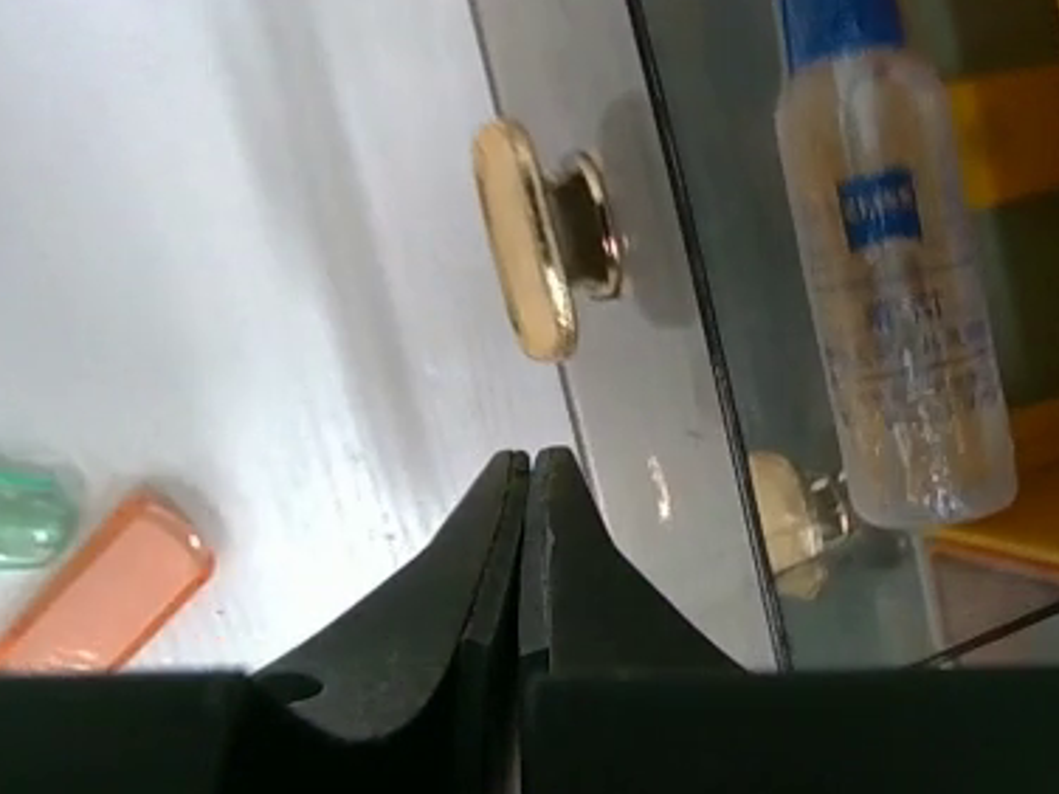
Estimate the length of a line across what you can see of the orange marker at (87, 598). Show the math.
True size ≈ 2.5 cm
Edge pixels: (59, 572), (139, 647)
Size in pixels = √((139 − 59)² + (647 − 572)²) = 110 px
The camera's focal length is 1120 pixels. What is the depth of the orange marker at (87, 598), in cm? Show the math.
Depth = focal length × true size ÷ size in pixels = 1120 × 2.5 ÷ 110 = 25.5 cm
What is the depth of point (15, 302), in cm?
25.8
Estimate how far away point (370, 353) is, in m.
0.286
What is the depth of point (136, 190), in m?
0.267
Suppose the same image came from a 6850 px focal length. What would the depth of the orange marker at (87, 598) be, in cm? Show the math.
Depth = focal length × true size ÷ size in pixels = 6850 × 2.5 ÷ 110 = 155.7 cm
